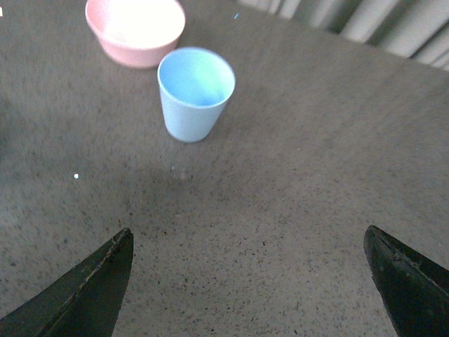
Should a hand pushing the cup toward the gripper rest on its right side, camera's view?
No

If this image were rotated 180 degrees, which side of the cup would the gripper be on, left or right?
Left

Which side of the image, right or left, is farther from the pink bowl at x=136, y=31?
Right

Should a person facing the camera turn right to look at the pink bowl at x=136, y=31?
Yes

